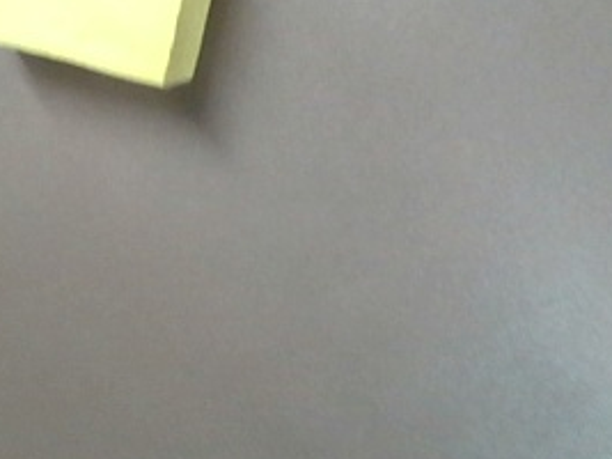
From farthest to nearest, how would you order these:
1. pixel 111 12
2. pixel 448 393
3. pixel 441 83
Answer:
pixel 448 393, pixel 441 83, pixel 111 12

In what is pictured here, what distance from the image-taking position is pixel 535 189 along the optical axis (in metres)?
0.292

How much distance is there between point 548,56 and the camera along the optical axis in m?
0.283

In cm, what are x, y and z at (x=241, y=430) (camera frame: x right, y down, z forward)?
(-2.2, 6.8, 30.8)

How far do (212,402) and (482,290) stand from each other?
0.323 feet

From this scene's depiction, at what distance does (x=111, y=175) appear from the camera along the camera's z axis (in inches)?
11.38

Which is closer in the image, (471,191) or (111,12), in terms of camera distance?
(111,12)

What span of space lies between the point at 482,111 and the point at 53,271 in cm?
15.1

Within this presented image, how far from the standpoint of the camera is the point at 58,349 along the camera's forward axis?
0.988 ft

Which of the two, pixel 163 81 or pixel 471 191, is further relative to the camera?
pixel 471 191

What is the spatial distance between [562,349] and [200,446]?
0.127 metres

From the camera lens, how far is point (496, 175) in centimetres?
29.1

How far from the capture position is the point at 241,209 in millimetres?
292

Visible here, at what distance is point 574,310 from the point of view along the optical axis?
30.0 centimetres

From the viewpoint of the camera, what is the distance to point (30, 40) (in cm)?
22.3

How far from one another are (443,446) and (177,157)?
0.133 m

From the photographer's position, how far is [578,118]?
0.943ft

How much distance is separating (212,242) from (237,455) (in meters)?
0.076

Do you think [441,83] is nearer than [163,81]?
No

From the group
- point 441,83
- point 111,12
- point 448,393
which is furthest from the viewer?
point 448,393

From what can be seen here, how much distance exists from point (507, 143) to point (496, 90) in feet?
0.057

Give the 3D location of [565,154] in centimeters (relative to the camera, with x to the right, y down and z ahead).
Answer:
(8.3, -2.4, 29.0)

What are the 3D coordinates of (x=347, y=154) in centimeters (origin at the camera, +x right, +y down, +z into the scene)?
(1.3, -2.4, 28.9)
